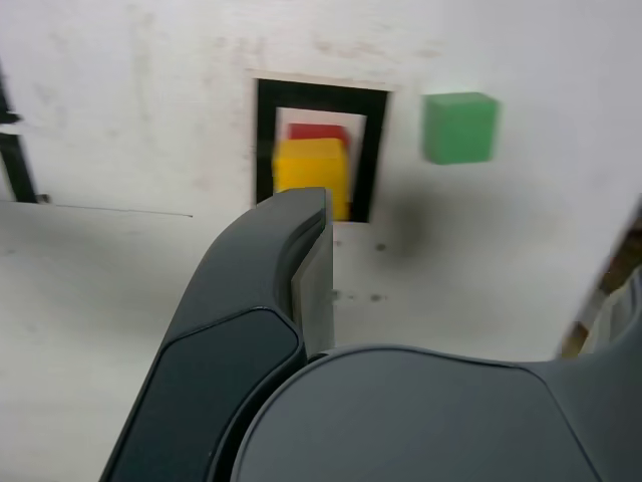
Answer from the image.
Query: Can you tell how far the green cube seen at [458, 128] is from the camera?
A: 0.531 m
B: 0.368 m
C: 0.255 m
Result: C
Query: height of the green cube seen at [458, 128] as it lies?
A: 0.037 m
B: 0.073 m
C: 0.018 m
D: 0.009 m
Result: A
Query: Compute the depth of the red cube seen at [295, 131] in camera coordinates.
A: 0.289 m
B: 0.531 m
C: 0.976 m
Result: A
